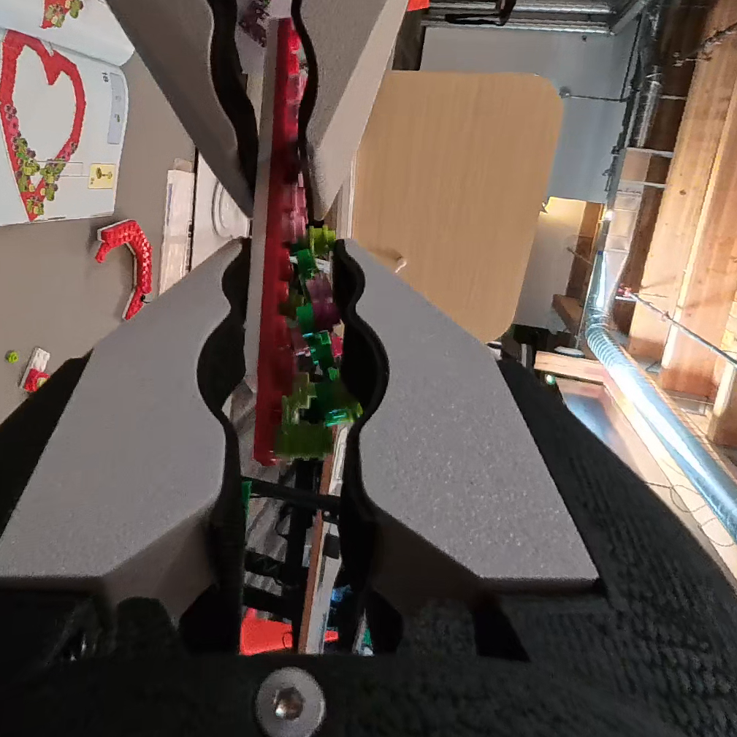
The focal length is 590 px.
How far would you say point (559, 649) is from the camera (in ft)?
0.211

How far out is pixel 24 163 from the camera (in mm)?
360

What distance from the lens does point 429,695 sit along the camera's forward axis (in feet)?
0.183

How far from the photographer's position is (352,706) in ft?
0.179

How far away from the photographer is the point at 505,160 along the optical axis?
64.2cm

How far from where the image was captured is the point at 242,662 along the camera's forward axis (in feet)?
0.187

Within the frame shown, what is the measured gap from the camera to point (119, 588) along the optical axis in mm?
65

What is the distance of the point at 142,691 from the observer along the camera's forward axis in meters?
0.053

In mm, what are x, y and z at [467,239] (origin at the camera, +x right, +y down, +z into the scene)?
(111, -160, 699)

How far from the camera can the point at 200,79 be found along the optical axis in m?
0.111
